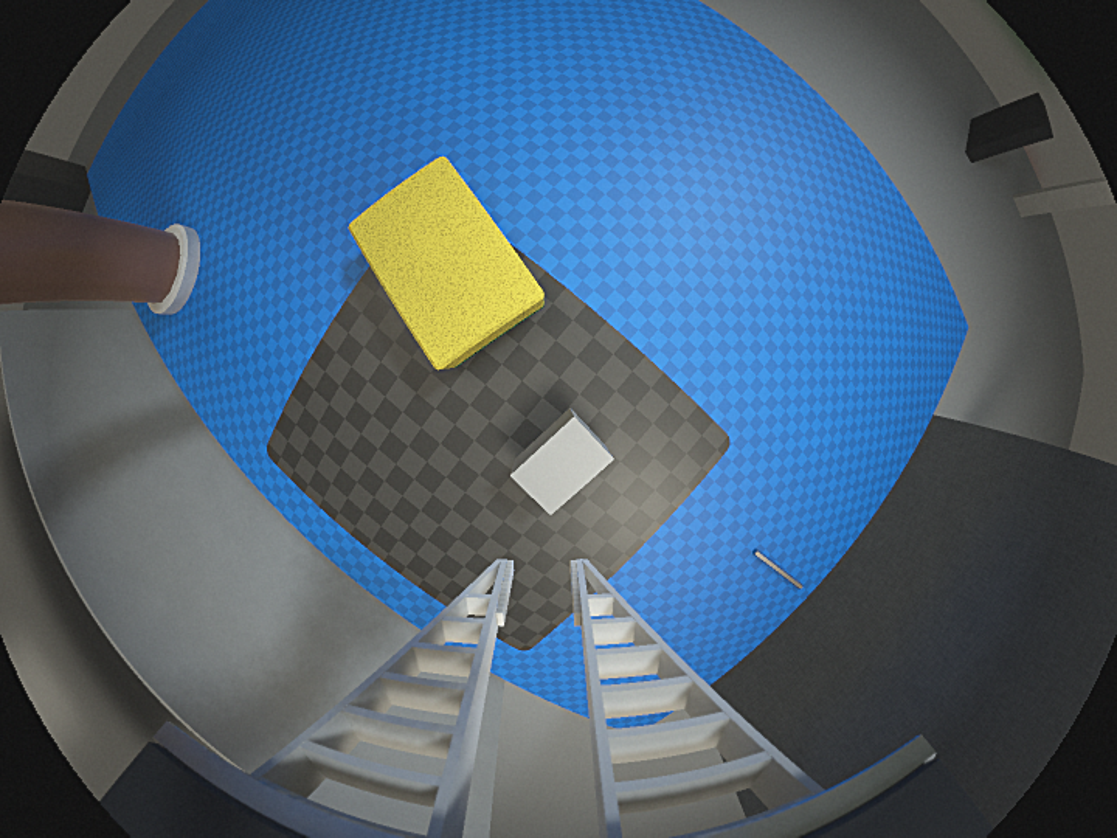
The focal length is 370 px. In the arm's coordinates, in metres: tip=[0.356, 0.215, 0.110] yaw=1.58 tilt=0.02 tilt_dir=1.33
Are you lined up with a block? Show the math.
Block: pixel (560, 461)
Going straight down, the gripper lands at: (543, 473)
Offset right in the picture ~ 0.010 m
Offset up in the picture ~ 0.007 m
Picture right, in the arm's axes = (cos(yaw), sin(yaw)) = (cos(1.58), sin(1.58)) = (-0.009, 1.000)
Picture up, in the arm's axes = (-sin(yaw), cos(yaw)) = (-1.000, -0.009)
Move = offset right * picture right + offset up * picture up = 0.010 * (-0.009, 1.000) + 0.007 * (-1.000, -0.009) = (-0.007, 0.010) m
Target = tip + move = (0.356, 0.215) + (-0.007, 0.010) = (0.349, 0.225) m
Length of the move = sqrt((-0.007)**2 + 0.010**2) = 0.012 m
Lined up (within 0.02 m)? 0.012 < 0.02, so yes
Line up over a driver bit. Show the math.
Driver bit: pixel (776, 568)
Going straight down, the gripper lands at: (543, 473)
Offset right in the picture ~ 0.199 m
Offset up in the picture ~ -0.111 m
Picture right, in the arm's axes = (cos(yaw), sin(yaw)) = (cos(1.58), sin(1.58)) = (-0.009, 1.000)
Picture up, in the arm's axes = (-sin(yaw), cos(yaw)) = (-1.000, -0.009)
Move = offset right * picture right + offset up * picture up = 0.199 * (-0.009, 1.000) + (-0.111) * (-1.000, -0.009) = (0.109, 0.200) m
Target = tip + move = (0.356, 0.215) + (0.109, 0.200) = (0.465, 0.415) m
Length of the move = sqrt(0.109**2 + 0.200**2) = 0.228 m
Already lined up (within 0.02 m)? 0.228 >= 0.02, so no
